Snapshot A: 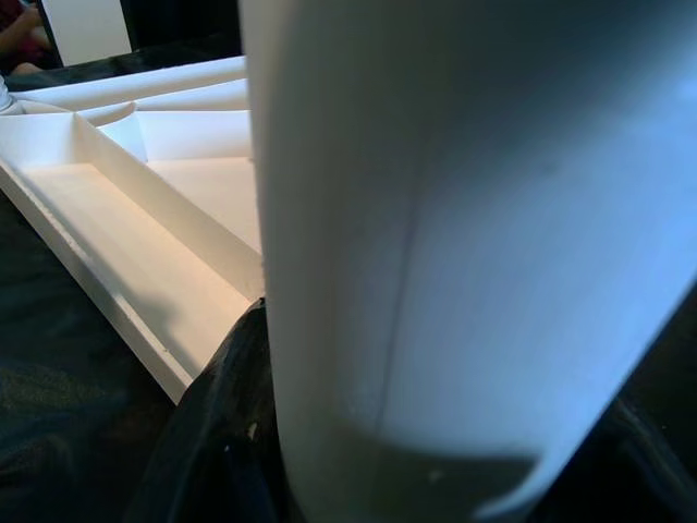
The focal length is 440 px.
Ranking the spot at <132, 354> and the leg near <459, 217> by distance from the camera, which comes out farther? The spot at <132, 354>
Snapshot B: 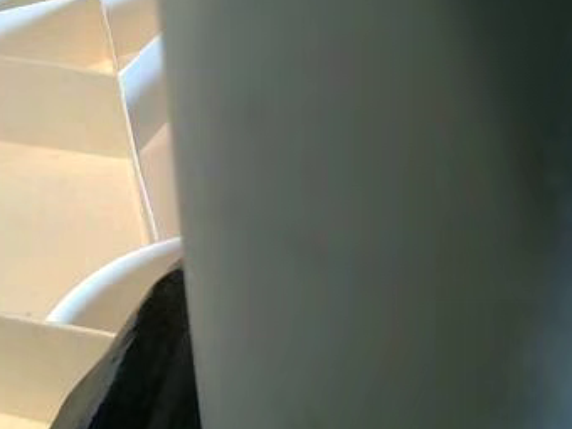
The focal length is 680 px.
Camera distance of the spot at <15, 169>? 0.228 meters
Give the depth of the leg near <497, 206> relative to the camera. 0.047 meters
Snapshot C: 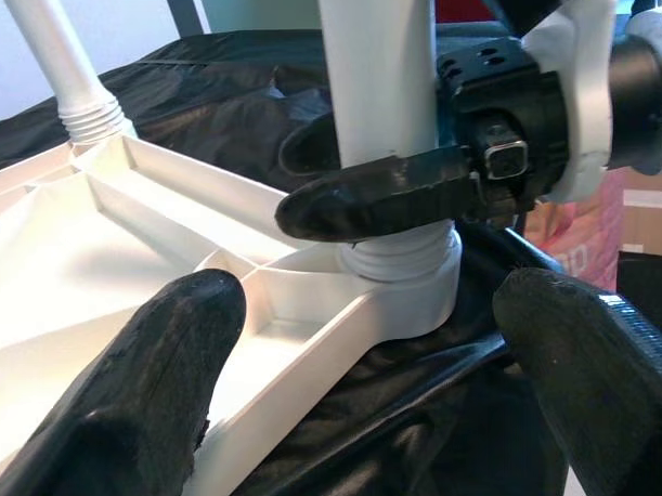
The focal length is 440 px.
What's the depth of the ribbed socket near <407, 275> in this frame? 0.184 meters
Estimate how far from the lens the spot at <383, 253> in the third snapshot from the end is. 0.051 meters
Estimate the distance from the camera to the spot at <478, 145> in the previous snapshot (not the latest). 0.046 meters
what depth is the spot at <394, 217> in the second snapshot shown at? 0.050 meters
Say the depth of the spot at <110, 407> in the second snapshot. 0.062 meters
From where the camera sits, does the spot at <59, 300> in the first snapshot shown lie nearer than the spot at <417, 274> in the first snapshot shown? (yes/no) No
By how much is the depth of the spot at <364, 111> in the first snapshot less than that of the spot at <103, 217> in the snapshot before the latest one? 0.157 meters
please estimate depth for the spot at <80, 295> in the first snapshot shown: 0.191 meters
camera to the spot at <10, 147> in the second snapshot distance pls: 0.240 meters
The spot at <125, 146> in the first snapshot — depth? 0.260 meters
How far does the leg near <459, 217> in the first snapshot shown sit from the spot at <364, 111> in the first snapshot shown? 0.015 meters
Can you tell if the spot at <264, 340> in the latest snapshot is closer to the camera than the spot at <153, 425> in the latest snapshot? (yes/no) No
